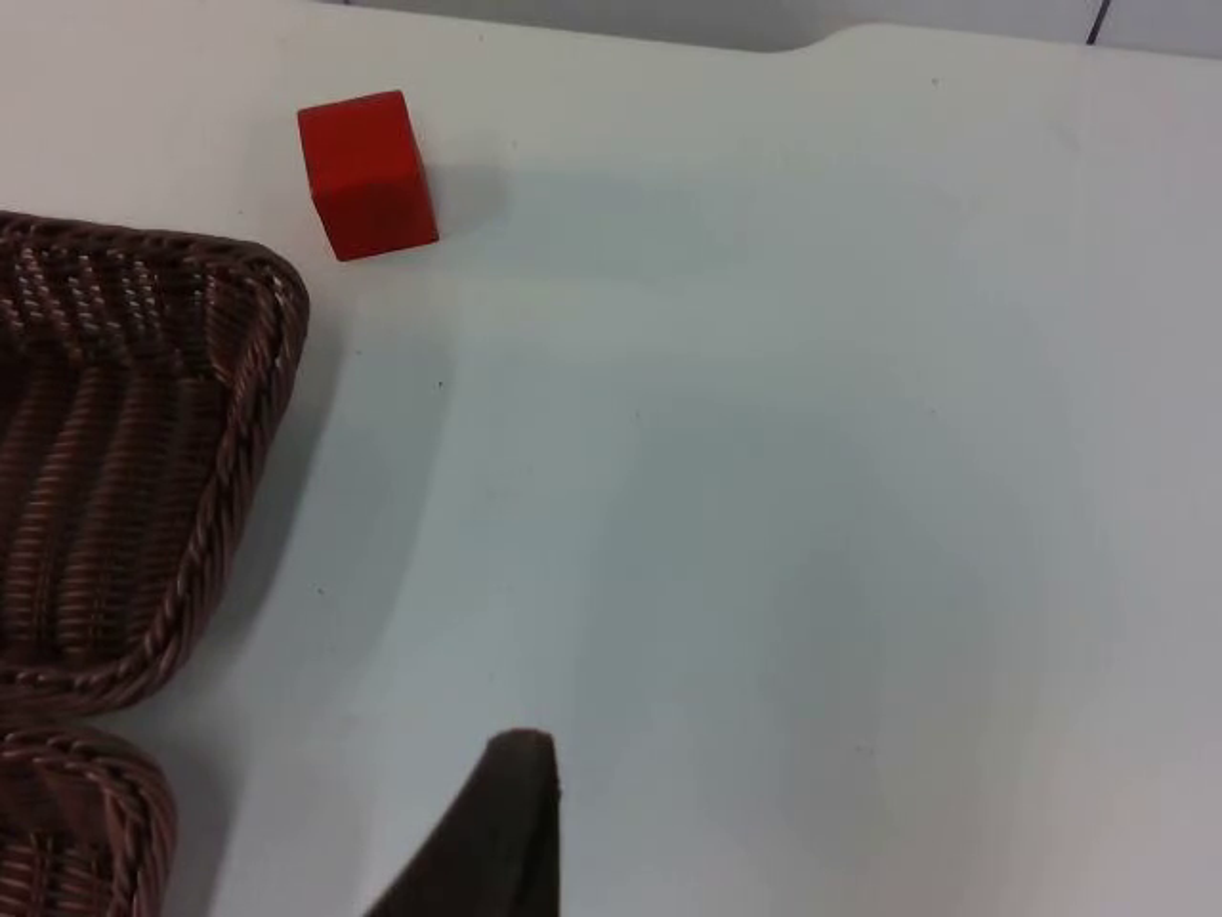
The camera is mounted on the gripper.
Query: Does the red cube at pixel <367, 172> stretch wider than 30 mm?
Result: yes
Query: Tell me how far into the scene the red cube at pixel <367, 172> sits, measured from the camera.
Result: I'd estimate 0.508 m.
